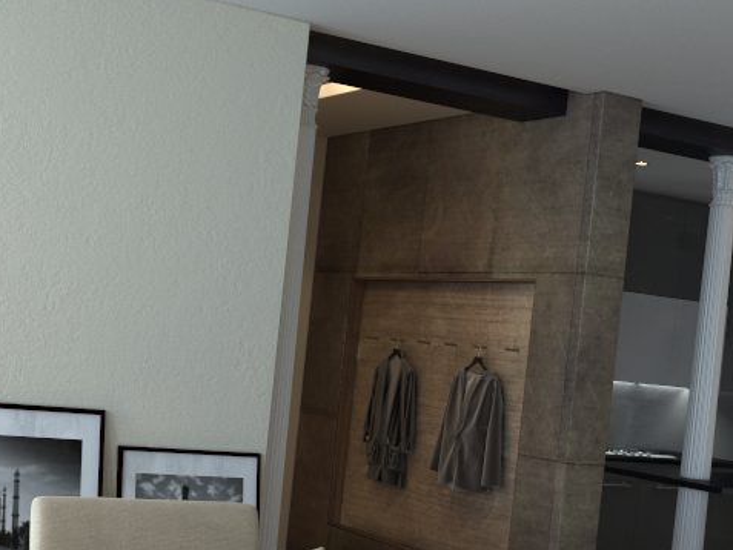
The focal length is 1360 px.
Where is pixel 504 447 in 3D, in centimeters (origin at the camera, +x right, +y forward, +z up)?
(79, 782, -99)

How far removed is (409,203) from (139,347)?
3209mm

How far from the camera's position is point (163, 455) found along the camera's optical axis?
598 cm

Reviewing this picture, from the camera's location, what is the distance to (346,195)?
9.48 m

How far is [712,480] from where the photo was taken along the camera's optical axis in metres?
8.35

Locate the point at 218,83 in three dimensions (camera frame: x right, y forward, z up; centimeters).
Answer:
(-66, 615, 86)

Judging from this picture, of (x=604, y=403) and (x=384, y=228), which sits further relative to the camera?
(x=384, y=228)

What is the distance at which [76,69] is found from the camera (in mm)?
5799

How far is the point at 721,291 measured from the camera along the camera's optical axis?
27.4ft

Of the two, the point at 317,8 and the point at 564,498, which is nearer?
the point at 317,8

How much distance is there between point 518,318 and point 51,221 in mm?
3097

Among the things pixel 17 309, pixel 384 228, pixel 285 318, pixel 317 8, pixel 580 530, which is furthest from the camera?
pixel 384 228

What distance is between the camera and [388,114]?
8644 mm

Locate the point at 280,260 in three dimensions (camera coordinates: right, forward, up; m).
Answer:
(-0.40, 6.31, 0.07)

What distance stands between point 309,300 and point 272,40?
3.67 meters

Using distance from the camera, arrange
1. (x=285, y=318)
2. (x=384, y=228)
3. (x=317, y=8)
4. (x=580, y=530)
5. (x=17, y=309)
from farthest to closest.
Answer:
1. (x=384, y=228)
2. (x=580, y=530)
3. (x=285, y=318)
4. (x=317, y=8)
5. (x=17, y=309)

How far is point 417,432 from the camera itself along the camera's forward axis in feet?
28.2

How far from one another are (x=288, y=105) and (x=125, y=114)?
80cm

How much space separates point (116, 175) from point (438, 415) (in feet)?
10.6

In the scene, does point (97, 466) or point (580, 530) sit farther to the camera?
point (580, 530)

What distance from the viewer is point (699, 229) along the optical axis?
11366mm

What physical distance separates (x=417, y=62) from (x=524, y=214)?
1208 millimetres

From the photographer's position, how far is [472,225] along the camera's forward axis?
8.17 meters
